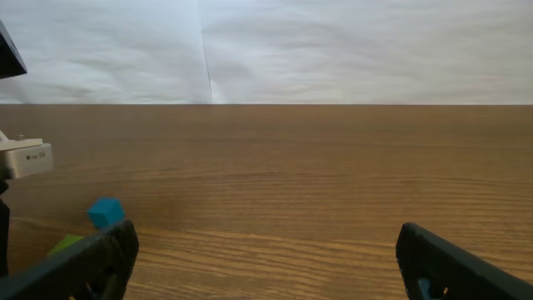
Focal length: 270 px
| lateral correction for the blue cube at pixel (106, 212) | left |
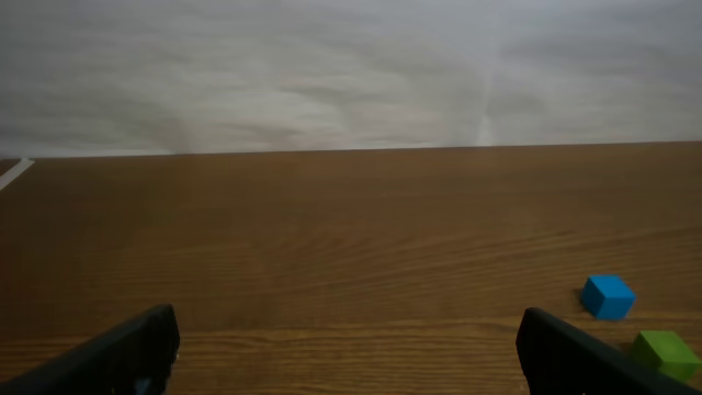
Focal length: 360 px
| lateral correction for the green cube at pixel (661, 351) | right |
